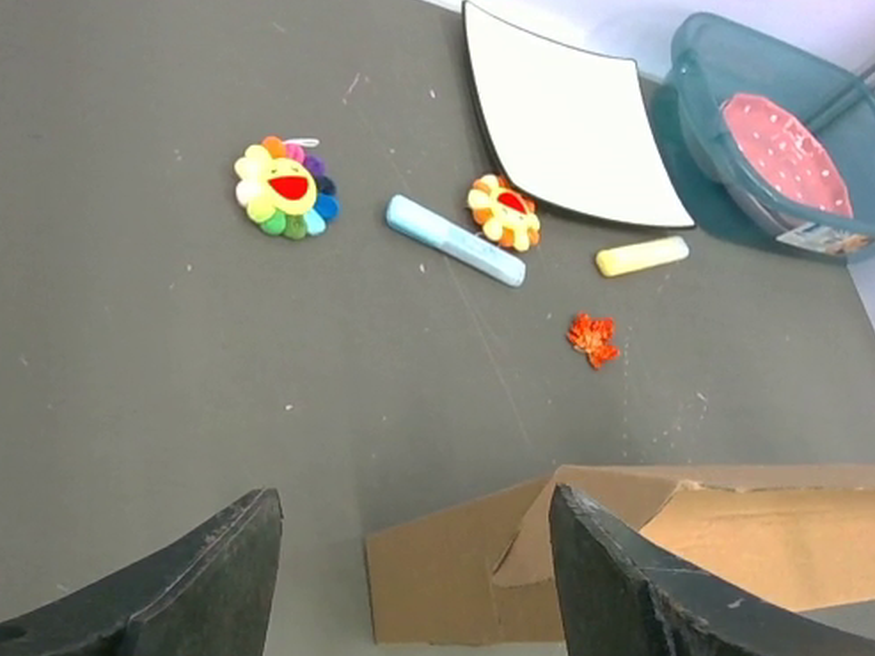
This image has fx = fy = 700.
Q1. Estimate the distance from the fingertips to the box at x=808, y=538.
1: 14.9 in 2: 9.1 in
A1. 2

